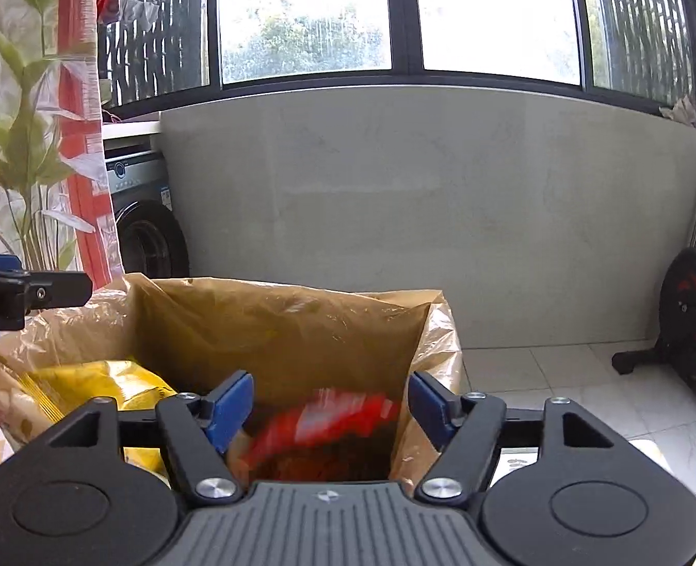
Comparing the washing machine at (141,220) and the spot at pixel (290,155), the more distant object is the spot at pixel (290,155).
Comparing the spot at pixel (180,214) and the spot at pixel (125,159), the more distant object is the spot at pixel (180,214).
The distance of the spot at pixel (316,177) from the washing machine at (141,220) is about 0.60 m.
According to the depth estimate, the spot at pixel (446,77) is 1.22 m from the camera.
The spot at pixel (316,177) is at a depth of 1.29 m.
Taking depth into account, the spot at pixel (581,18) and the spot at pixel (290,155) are 1.31 m apart.
